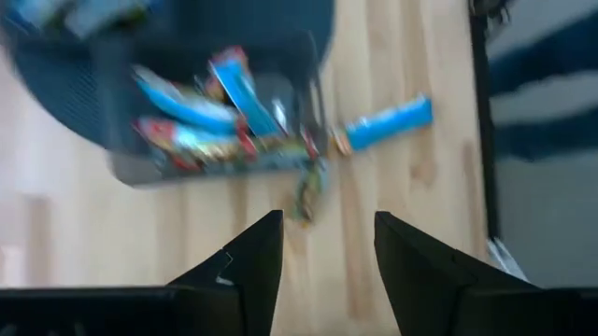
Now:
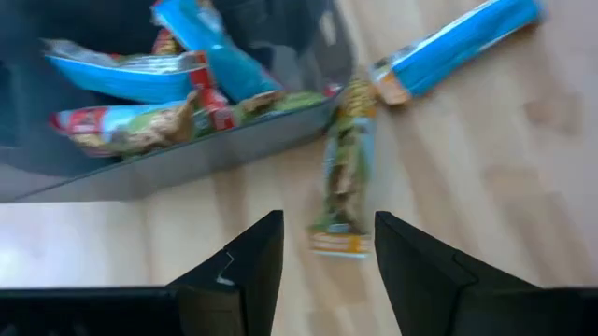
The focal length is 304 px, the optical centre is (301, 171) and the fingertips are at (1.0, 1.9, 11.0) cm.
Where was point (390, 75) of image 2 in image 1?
[345, 136]
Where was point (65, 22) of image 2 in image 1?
[147, 54]
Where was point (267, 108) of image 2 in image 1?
[274, 147]
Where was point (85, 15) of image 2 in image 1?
[162, 55]
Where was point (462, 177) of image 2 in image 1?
[368, 201]
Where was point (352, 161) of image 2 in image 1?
[313, 182]
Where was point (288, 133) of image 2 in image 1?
[282, 163]
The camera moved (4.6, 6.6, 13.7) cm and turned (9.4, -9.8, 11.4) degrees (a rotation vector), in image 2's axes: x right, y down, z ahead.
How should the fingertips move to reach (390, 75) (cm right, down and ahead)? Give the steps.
In image 1: (345, 136)
Lens distortion: small
Corrected for the turn = (345, 136) rotated by (-9.4, 9.8, -11.4) degrees = (396, 172)
Disparity in y = 172 − 75 = 97 px
Pixels from centre = 172 − 171 = 1 px
Depth = (focal length × move down − pixels from centre × move ahead) / disparity = (304 × 6.6 − 1 × 13.7) / 97 = (2006.4 − 13.7) / 97 = 1992.7 / 97 = 20.5 cm
Right of the camera = (x − centre x) × depth / focal length = (390 − 301) × 20.5 / 304 = 6.0 cm
Down from the camera = (y − centre y) × depth / focal length = (75 − 171) × 20.5 / 304 = -6.5 cm
From the fingertips = (right, down, depth) − fingertips = (6.0, -6.5, 20.5) − (1.0, 1.9, 11.0) = (5.0, -8.4, 9.5) cm
Between the fingers? no
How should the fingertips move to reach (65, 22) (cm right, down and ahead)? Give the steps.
In image 1: (147, 54)
Lens distortion: small
Corrected for the turn = (147, 54) rotated by (-9.4, 9.8, -11.4) degrees = (199, 138)
Disparity in x = 199 − 65 = 134 px
Pixels from centre = 199 − 301 = -102 px
Depth = (focal length × move right − pixels from centre × move ahead) / disparity = (304 × 4.6 − (-102) × 13.7) / 134 = (1398.4 − (-1397.4)) / 134 = 2795.8 / 134 = 20.9 cm
Right of the camera ≈ -16.5 cm
Down from the camera ≈ -10.4 cm
From the fingertips = (right, down, depth) − fingertips = (-16.5, -10.4, 20.9) − (1.0, 1.9, 11.0) = (-17.5, -12.3, 9.9) cm
Between the fingers? no
